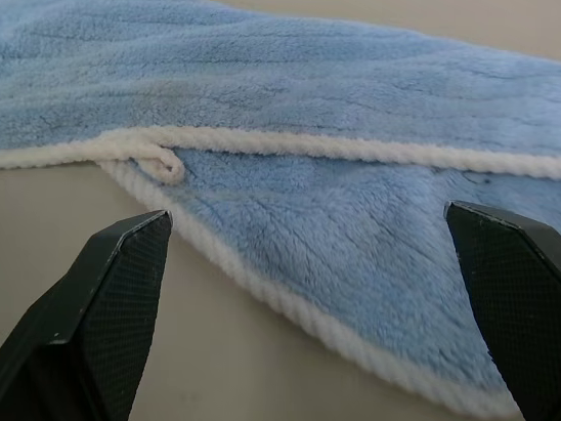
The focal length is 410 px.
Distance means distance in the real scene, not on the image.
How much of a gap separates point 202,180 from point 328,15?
12.2 cm

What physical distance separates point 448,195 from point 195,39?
5.22 inches

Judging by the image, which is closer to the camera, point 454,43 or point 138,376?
point 138,376

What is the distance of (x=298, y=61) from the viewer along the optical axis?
0.173m

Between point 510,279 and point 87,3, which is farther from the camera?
point 87,3

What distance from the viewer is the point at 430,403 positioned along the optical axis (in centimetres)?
10.6

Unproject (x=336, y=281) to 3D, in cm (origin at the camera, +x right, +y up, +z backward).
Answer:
(1.7, -2.2, -12.7)

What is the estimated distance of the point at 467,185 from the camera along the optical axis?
13.7 centimetres

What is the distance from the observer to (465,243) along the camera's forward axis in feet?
0.305

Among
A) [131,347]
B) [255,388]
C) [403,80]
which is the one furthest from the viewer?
[403,80]

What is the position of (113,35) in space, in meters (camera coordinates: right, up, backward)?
(-0.082, 0.085, -0.191)

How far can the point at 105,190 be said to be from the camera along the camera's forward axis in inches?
5.98

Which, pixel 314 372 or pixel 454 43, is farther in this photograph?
pixel 454 43

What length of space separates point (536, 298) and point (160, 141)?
5.28 inches

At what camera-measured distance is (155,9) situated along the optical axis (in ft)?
0.654

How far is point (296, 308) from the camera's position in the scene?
0.402 feet

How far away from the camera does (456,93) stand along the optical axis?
157 millimetres

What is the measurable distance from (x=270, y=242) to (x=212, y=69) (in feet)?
0.294

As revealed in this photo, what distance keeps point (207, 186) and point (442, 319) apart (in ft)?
0.289

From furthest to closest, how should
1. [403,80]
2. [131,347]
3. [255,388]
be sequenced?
[403,80]
[255,388]
[131,347]

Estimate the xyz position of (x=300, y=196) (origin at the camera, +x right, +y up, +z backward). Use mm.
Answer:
(7, 5, -140)

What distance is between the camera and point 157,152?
0.510ft

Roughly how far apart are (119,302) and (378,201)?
90 mm
